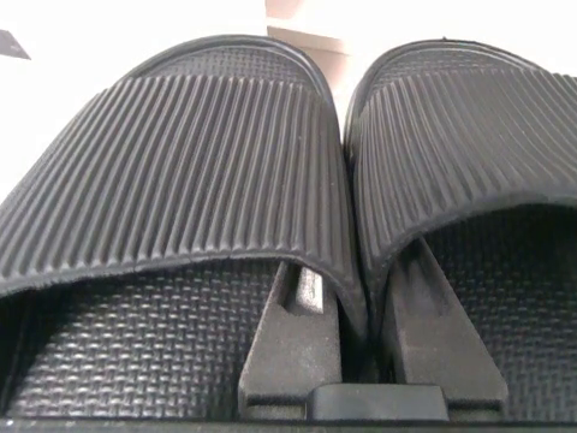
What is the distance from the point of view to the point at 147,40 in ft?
1.332

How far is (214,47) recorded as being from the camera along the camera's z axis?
5.92 inches

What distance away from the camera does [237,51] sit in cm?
15.0

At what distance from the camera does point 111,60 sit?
17.44 inches
